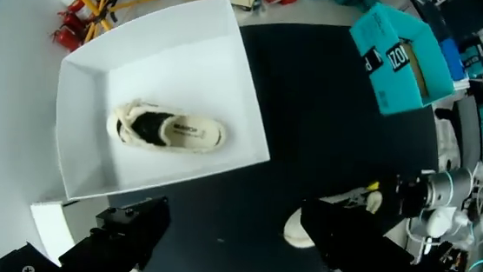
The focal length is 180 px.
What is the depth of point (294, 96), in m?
0.399
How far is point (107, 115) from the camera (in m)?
0.362
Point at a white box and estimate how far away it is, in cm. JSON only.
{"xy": [178, 56], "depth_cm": 38.2}
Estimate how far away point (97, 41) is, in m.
0.258
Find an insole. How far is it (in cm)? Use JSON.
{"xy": [189, 131], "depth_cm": 34.9}
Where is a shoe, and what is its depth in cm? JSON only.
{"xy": [147, 126], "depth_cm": 31.4}
